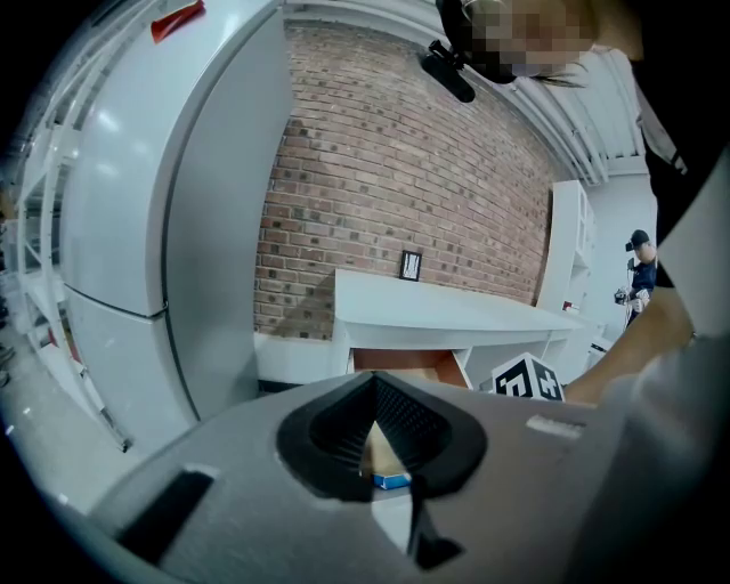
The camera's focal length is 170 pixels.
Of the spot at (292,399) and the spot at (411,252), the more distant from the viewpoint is the spot at (411,252).
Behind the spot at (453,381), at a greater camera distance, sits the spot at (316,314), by 44.4 cm.
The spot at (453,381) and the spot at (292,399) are 47.2 cm apart.
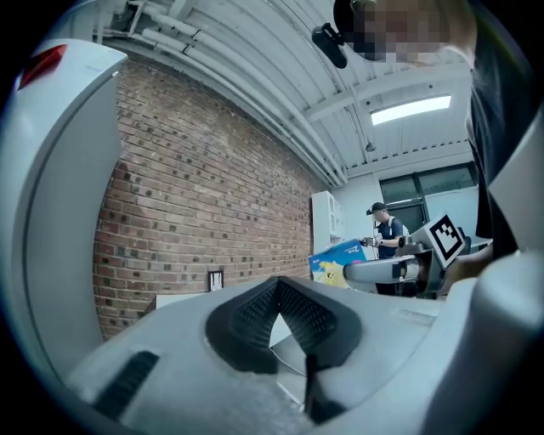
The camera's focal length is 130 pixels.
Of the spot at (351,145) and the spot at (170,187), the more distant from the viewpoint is the spot at (351,145).
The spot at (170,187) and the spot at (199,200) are 21.0 cm apart.
